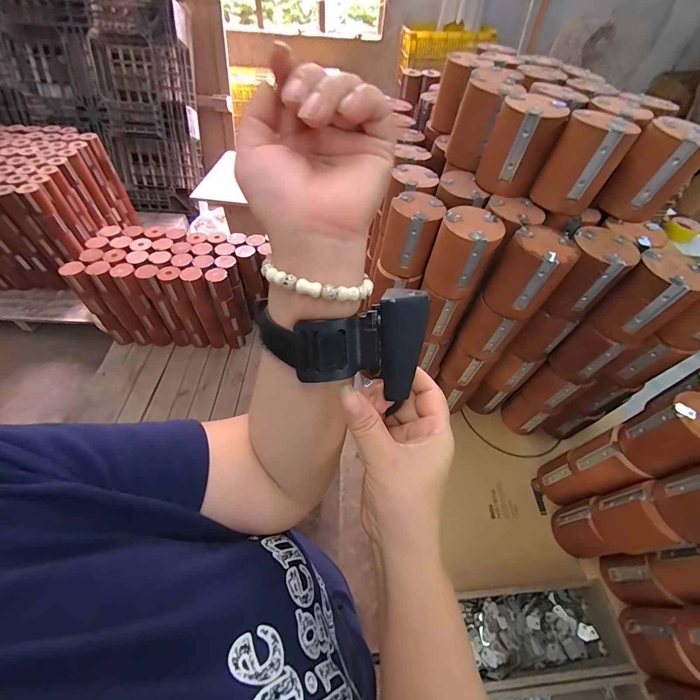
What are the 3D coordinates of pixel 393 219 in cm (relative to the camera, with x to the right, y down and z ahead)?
(6.1, -18.4, 45.3)

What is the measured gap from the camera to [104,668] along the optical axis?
0.124 metres

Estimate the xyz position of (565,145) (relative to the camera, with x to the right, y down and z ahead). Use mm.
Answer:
(267, -253, 398)

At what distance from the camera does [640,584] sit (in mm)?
483

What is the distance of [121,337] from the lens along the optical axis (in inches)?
56.32

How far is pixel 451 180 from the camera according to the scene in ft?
1.567

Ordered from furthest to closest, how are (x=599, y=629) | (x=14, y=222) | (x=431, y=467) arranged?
1. (x=14, y=222)
2. (x=599, y=629)
3. (x=431, y=467)

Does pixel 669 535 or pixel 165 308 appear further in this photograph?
pixel 165 308

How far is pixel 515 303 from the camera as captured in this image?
437mm

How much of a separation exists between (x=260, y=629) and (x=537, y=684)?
46.2 cm

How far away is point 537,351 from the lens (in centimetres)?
52.4

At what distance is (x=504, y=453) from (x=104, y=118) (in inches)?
95.56

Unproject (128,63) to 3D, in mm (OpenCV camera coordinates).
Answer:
(-1126, -1454, 1633)

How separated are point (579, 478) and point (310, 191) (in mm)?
614

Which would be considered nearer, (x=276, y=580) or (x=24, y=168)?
(x=276, y=580)

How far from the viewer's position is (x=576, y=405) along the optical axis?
59.6 centimetres

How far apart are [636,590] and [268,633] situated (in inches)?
24.34

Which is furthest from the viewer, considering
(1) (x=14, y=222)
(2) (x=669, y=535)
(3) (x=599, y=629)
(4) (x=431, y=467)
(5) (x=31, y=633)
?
(1) (x=14, y=222)

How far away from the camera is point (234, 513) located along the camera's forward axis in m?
0.219

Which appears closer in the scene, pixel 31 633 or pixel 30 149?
pixel 31 633

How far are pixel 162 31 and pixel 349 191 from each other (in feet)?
7.186

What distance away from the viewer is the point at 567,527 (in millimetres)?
546

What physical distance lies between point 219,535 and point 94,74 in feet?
7.671
